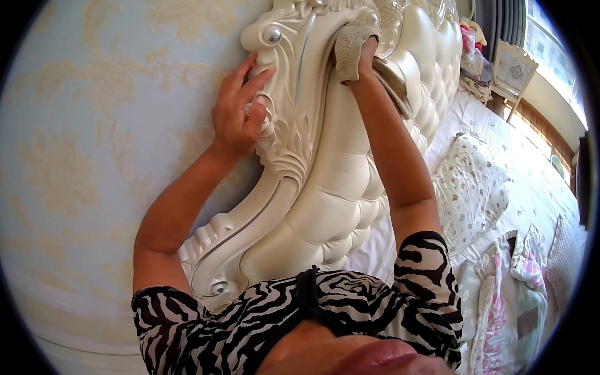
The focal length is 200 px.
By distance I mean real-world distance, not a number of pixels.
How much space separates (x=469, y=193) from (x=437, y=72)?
1.909ft

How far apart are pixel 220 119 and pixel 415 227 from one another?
316 mm

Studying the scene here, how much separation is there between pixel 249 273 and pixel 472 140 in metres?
1.26

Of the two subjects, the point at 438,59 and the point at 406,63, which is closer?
the point at 406,63

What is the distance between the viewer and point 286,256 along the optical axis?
1.478ft

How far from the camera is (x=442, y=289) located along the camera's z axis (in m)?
0.16

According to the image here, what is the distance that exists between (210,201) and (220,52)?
297mm

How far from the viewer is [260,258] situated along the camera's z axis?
1.436ft

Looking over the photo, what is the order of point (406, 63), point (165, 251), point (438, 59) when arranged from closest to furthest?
point (165, 251) → point (406, 63) → point (438, 59)

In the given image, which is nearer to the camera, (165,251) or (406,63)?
(165,251)

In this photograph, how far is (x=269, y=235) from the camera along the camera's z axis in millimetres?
430

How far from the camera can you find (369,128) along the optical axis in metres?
0.29

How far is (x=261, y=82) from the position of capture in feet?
0.79

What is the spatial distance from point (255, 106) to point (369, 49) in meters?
0.20

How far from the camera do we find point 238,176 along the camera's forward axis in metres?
0.41

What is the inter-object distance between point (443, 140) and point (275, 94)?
46.52 inches

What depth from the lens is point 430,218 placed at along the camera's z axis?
0.24m

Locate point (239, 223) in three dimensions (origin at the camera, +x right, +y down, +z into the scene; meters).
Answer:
(-0.118, 0.070, 0.368)

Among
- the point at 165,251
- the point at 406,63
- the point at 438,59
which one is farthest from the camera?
the point at 438,59

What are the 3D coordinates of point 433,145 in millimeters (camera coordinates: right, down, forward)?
(817, -245, 981)

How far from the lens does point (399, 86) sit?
12.55 inches

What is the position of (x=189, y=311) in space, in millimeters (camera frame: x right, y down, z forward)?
(-154, 179, 207)
